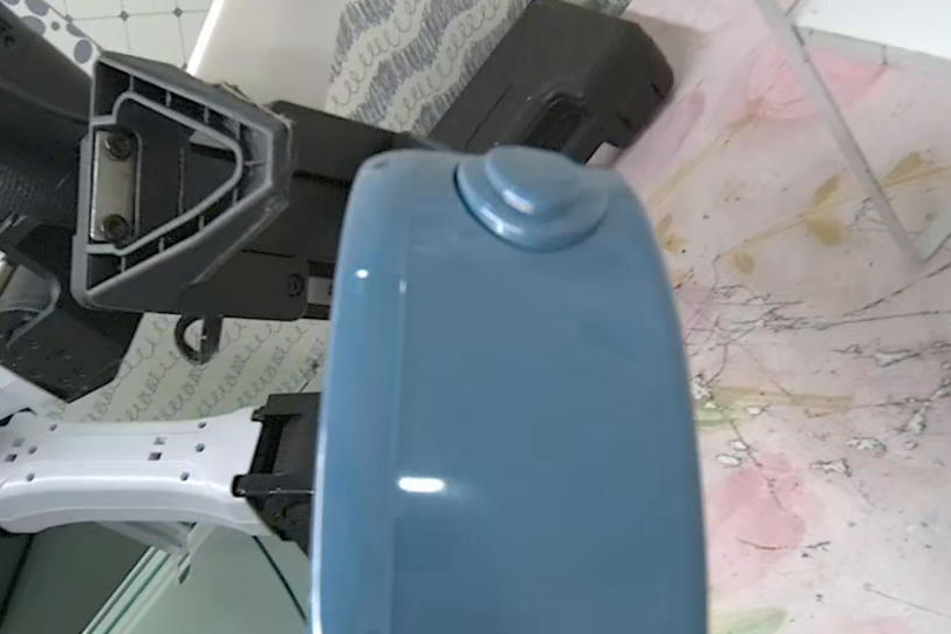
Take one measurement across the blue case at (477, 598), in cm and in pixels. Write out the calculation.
Real span ≈ 4.0 cm
Opposite edges: (313, 593), (705, 607)
Span in pixels = √((705 − 313)² + (607 − 593)²) = 392 px
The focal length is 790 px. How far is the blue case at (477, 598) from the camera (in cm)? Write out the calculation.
Depth = focal length × real span / span in pixels = 790 × 4.0 / 392 = 8.1 cm
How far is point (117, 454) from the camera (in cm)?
47.8
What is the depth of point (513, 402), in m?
0.085
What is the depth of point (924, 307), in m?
0.397
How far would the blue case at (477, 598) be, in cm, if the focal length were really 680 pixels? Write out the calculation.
Depth = focal length × real span / span in pixels = 680 × 4.0 / 392 = 6.9 cm
